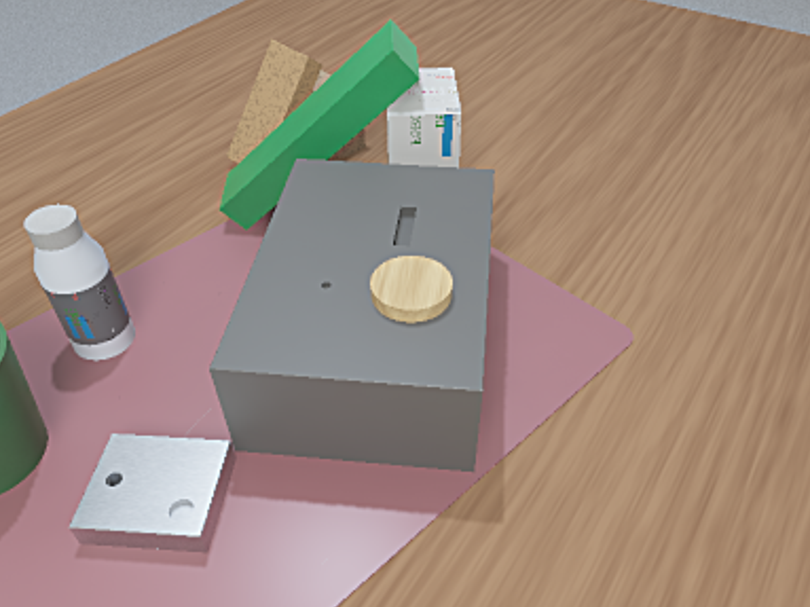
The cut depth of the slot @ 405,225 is 8 millimeters.
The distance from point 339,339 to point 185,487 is 120 millimeters.
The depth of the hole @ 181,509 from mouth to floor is 4 millimeters.
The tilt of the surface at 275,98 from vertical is 38°.
